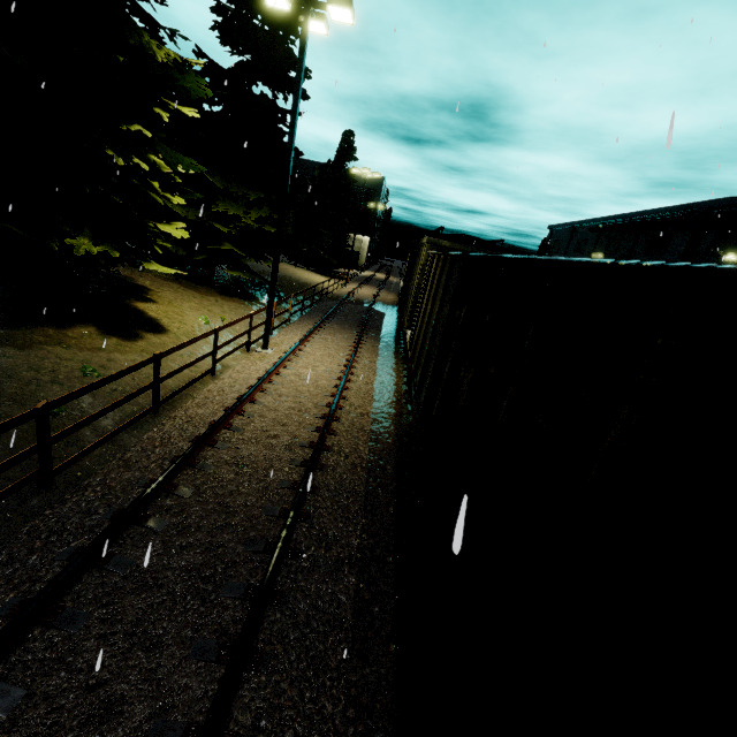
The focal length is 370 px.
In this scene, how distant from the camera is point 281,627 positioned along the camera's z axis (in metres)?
4.09

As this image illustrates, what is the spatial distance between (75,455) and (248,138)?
608 inches

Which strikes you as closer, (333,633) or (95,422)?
(333,633)

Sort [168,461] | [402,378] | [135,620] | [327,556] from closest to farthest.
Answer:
[135,620]
[327,556]
[168,461]
[402,378]

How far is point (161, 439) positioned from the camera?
274 inches

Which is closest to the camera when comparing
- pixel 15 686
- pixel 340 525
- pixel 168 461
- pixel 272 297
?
pixel 15 686

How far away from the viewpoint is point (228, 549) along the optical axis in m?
4.91

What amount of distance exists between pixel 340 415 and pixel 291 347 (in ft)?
16.8

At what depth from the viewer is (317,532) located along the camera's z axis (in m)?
5.51

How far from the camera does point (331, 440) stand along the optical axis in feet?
26.4

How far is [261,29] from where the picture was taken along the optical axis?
50.6 ft

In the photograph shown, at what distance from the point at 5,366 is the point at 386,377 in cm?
956

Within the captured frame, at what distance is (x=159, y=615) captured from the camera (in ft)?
13.0

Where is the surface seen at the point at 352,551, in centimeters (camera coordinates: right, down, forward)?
(-23, 269, 543)

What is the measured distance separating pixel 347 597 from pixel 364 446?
12.4ft

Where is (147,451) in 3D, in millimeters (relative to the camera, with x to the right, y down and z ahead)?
(-3902, 1477, 6520)

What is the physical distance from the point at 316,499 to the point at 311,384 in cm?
505

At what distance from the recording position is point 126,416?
724cm

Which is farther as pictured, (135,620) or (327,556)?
(327,556)

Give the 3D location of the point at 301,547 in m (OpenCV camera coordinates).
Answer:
(-0.95, 2.51, 5.17)

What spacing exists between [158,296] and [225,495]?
10.6m

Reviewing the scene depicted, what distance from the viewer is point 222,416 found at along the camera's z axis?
7.65 m

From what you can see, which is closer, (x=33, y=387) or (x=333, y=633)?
(x=333, y=633)
